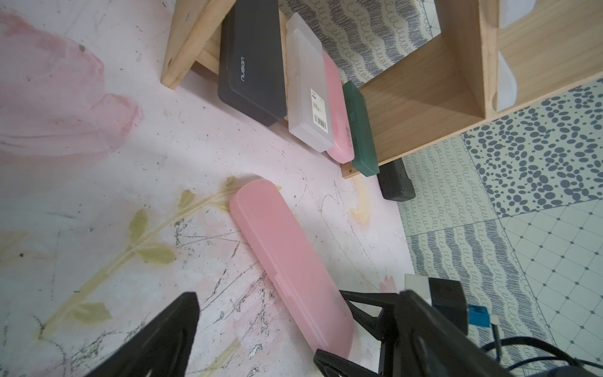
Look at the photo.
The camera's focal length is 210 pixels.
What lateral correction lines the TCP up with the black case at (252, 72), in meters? left by 0.043 meters
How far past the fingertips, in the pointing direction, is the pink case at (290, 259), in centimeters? 12.1 centimeters
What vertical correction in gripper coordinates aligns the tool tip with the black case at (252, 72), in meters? up by 0.085 meters
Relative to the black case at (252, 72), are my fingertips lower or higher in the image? lower
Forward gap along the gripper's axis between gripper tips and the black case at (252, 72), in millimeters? 164 millimeters
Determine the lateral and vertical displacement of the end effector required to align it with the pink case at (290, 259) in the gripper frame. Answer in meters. left by 0.009 meters and down by 0.098 meters
